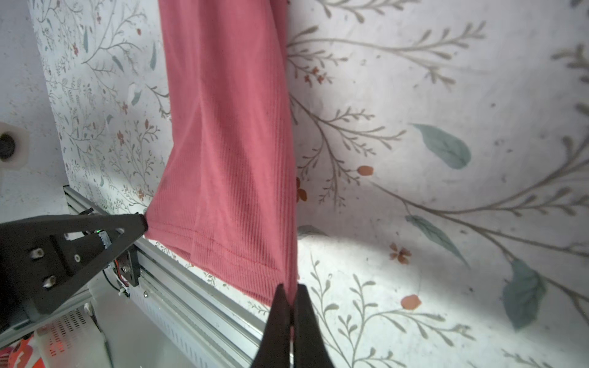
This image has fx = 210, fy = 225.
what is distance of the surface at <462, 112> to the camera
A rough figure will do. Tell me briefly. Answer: The surface at <462, 112> is at a depth of 8 centimetres.
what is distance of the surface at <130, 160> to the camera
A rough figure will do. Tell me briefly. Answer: The surface at <130, 160> is at a depth of 27 centimetres.
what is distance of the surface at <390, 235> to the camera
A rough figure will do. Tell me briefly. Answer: The surface at <390, 235> is at a depth of 11 centimetres.
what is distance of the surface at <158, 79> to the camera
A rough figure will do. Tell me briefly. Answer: The surface at <158, 79> is at a depth of 20 centimetres.
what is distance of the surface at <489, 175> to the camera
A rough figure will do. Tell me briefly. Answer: The surface at <489, 175> is at a depth of 8 centimetres.
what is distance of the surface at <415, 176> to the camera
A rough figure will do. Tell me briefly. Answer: The surface at <415, 176> is at a depth of 10 centimetres.
